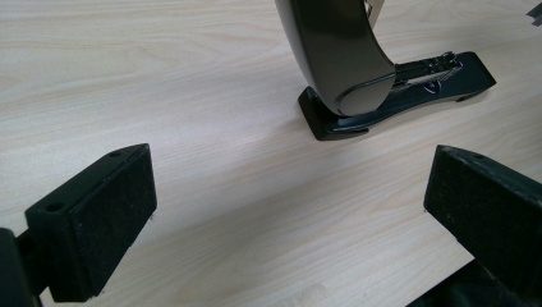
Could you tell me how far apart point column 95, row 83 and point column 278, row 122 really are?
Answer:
Approx. 13.6 centimeters.
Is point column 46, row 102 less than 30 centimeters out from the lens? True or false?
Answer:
True.
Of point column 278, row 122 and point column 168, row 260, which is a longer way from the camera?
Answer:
Point column 278, row 122.
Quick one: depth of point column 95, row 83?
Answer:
Approx. 19.6 centimeters.
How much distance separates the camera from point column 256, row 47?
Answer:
Approx. 24.9 centimeters.
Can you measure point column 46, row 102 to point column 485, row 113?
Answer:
Approx. 40.4 centimeters.
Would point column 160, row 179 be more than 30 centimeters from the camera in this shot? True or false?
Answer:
False.
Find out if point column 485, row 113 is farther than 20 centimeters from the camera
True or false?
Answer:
True.
